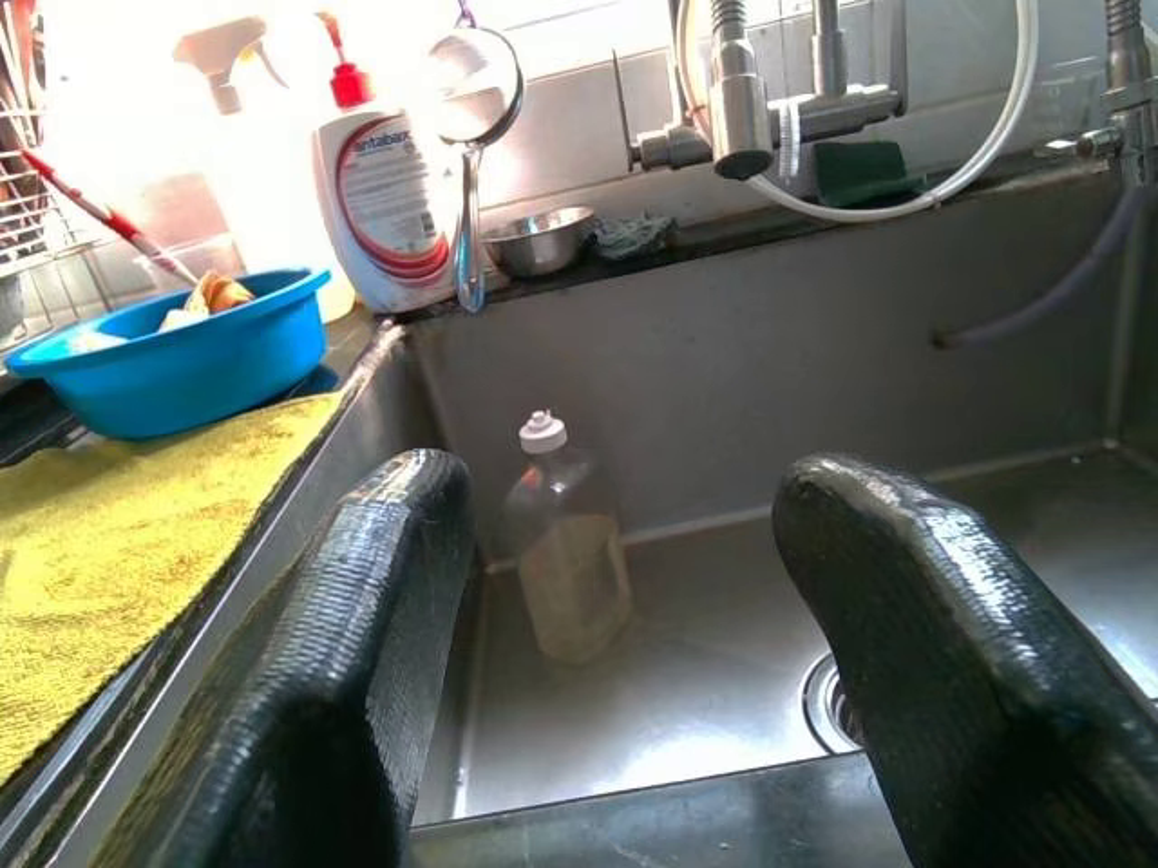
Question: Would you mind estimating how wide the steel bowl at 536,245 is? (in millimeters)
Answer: ~72 mm

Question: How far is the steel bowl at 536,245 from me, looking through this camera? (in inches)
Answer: ~19.6 in

